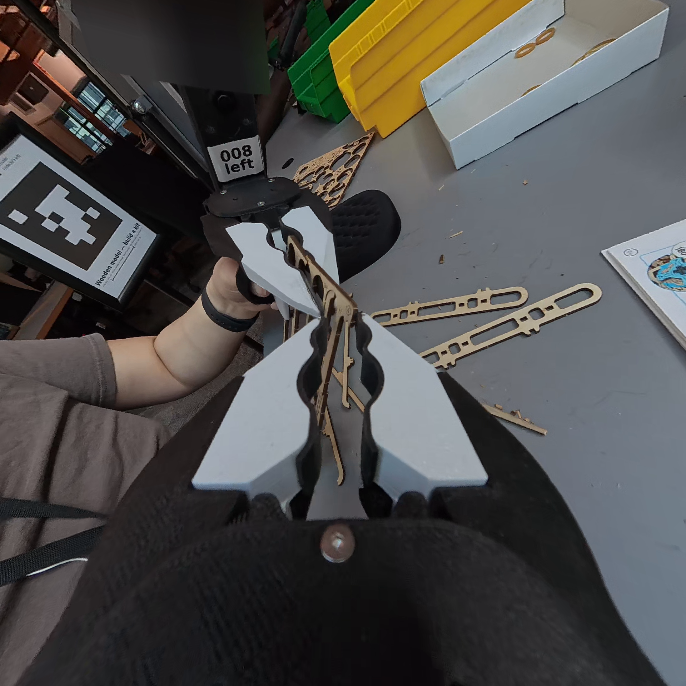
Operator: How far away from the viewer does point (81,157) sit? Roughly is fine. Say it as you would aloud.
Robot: four hundred forty-one centimetres
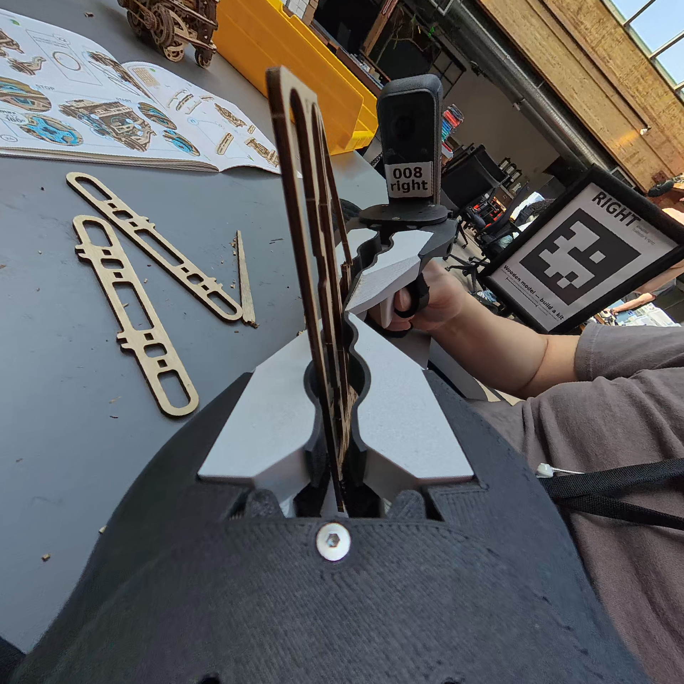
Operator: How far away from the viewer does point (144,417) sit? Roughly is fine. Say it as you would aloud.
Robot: thirteen centimetres
